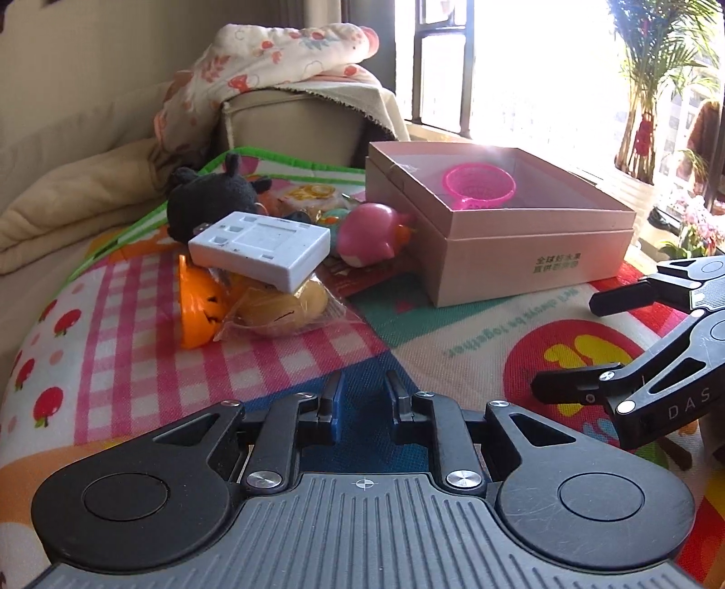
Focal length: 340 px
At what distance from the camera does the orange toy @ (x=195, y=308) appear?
Close to 17.4 centimeters.
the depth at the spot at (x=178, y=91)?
Estimated at 42.1 centimeters.
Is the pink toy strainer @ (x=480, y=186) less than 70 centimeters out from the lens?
Yes
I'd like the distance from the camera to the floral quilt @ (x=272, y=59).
Estimated at 40.5 centimeters.
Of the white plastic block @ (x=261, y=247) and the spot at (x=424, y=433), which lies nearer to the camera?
The nearer one is the spot at (x=424, y=433).
